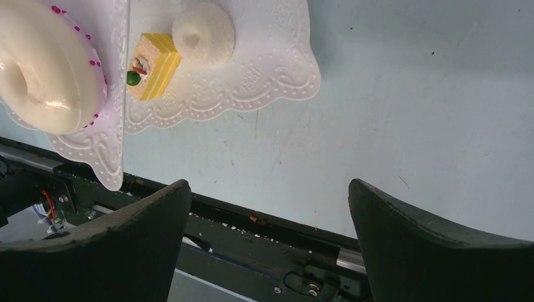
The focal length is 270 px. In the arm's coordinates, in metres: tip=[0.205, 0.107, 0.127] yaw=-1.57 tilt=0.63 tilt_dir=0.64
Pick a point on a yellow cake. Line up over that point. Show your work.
Yellow cake: pixel (154, 66)
Where the gripper would land: (322, 123)
Gap right in the picture ~ -0.153 m
Gap up in the picture ~ 0.051 m
Picture right, in the arm's axes = (cos(yaw), sin(yaw)) = (cos(-1.57), sin(-1.57)) = (0.001, -1.000)
Picture up, in the arm's axes = (-sin(yaw), cos(yaw)) = (1.000, 0.001)
Move = gap right * picture right + gap up * picture up = -0.153 * (0.001, -1.000) + 0.051 * (1.000, 0.001) = (0.051, 0.153) m
New position = tip + move = (0.205, 0.107) + (0.051, 0.153) = (0.256, 0.260) m
Distance to move = sqrt(0.051**2 + 0.153**2) = 0.161 m
Already lined up (within 0.02 m)? 0.161 >= 0.02, so no
